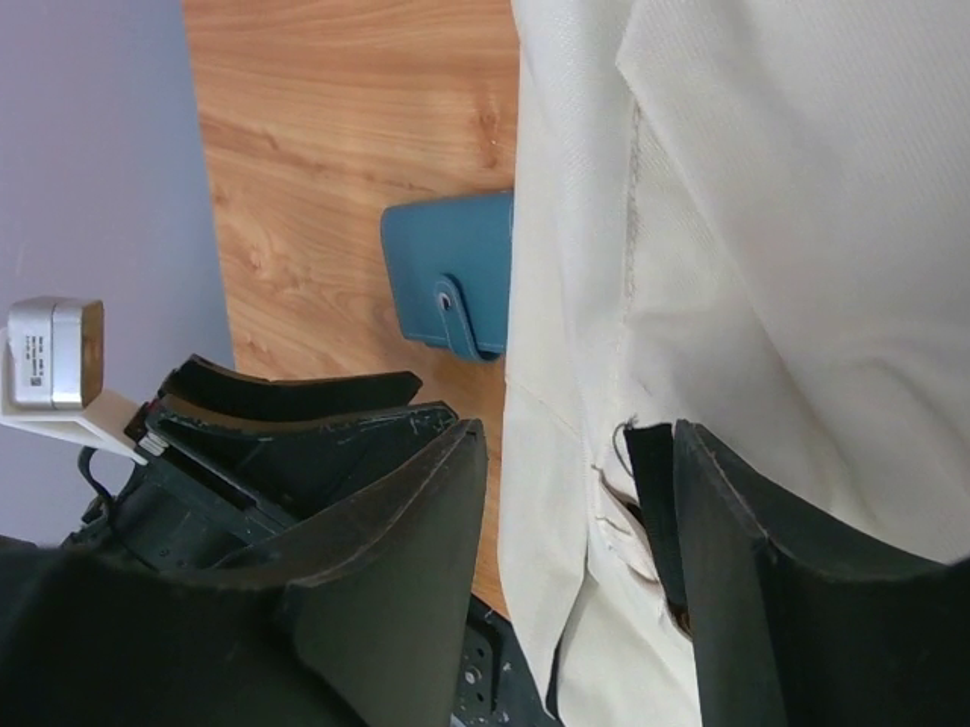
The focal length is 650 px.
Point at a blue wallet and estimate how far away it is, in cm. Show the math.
Position in the image: (444, 235)
Edges: (447, 200), (447, 347)
Size in pixels = 347 - 200 = 147 px
Real size ≈ 7.4 cm
Depth = focal length · real size / size in pixels = 650 · 7.4 / 147 = 32.7 cm
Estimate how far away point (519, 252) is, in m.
0.24
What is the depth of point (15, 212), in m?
0.46
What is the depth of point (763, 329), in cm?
13.8
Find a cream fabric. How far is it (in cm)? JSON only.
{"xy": [872, 215], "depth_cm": 12.0}
